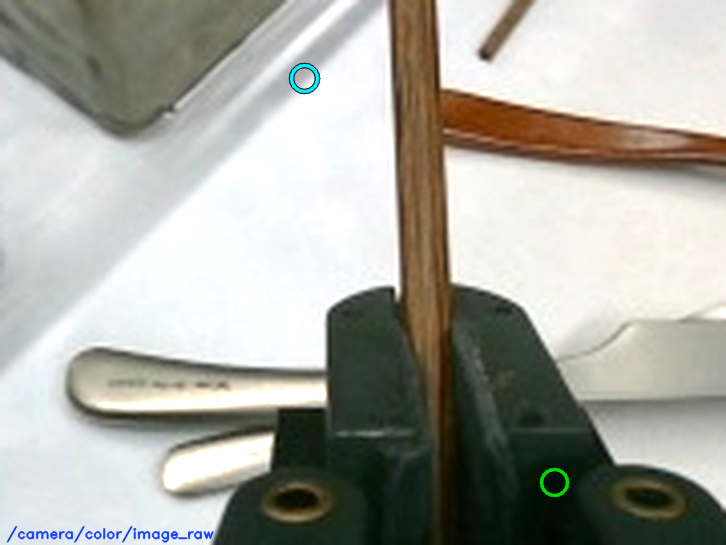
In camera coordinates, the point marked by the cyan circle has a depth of 26.1 centimetres.
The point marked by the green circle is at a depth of 7.6 centimetres.
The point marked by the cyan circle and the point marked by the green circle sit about 20.3 centimetres from each other.
